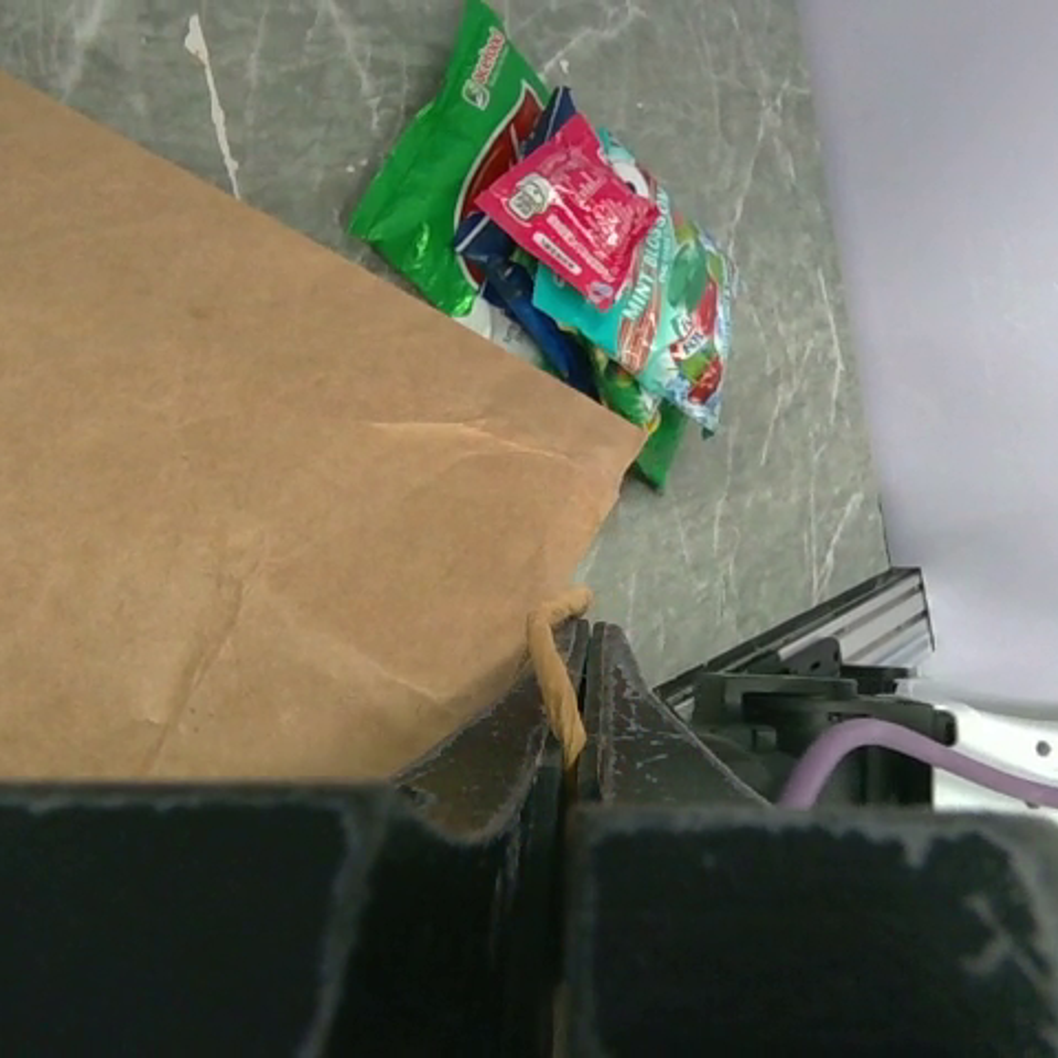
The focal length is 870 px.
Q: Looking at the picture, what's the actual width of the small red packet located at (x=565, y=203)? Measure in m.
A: Around 0.083 m across.
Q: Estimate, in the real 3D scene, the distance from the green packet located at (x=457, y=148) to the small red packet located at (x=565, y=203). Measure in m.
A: Straight line: 0.078 m.
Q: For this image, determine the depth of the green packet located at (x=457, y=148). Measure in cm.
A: About 49.4 cm from the camera.
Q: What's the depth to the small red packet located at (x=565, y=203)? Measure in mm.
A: About 474 mm from the camera.
